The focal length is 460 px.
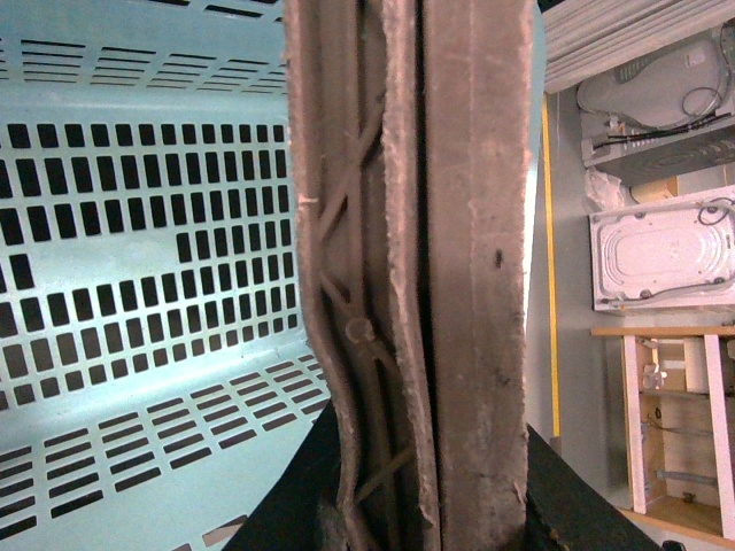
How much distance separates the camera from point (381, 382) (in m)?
0.082

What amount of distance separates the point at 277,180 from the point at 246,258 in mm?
64

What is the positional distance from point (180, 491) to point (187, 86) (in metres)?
0.234

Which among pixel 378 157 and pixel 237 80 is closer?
pixel 378 157

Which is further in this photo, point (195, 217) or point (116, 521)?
point (195, 217)

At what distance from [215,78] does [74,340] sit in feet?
0.607

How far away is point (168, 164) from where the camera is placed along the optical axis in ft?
0.980

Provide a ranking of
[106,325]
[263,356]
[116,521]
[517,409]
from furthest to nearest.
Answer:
1. [263,356]
2. [106,325]
3. [116,521]
4. [517,409]

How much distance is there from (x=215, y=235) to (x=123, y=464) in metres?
0.156

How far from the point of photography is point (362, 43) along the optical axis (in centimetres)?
7.6

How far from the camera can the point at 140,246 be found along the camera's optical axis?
299 millimetres

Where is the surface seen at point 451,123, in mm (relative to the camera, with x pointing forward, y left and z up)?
(73, -14, 25)

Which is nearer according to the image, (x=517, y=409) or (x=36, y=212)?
(x=517, y=409)

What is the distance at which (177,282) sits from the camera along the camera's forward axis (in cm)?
31.8

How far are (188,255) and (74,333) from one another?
0.086 m

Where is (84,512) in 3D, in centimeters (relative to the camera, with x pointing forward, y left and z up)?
(23.5, 14.6, -12.0)

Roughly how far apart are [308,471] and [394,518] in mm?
17

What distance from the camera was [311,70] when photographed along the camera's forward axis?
0.255 ft

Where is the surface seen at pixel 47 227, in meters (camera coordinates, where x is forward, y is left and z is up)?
(0.268, 0.189, 0.031)

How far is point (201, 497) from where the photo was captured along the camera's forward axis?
0.805 feet

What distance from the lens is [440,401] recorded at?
0.075 m

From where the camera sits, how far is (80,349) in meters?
0.292

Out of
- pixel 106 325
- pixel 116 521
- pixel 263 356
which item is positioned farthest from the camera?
pixel 263 356
